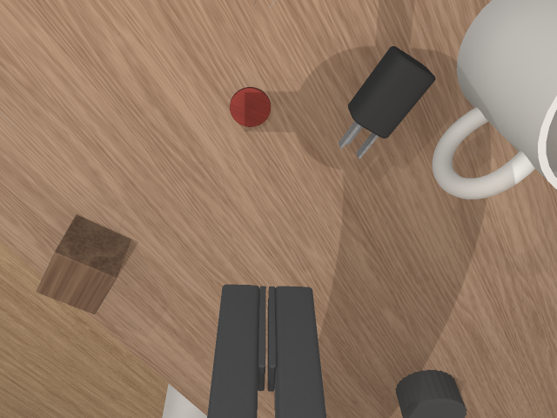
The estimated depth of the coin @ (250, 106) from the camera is 10 inches.
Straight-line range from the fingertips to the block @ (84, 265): 7 inches.
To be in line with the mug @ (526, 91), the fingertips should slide 4 inches right.
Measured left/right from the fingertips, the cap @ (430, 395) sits 6 inches right.
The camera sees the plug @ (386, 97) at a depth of 9 inches.
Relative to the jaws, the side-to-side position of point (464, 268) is 6 inches right.
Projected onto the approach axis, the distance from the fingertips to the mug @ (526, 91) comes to 3 inches.
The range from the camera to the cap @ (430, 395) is 15 inches.
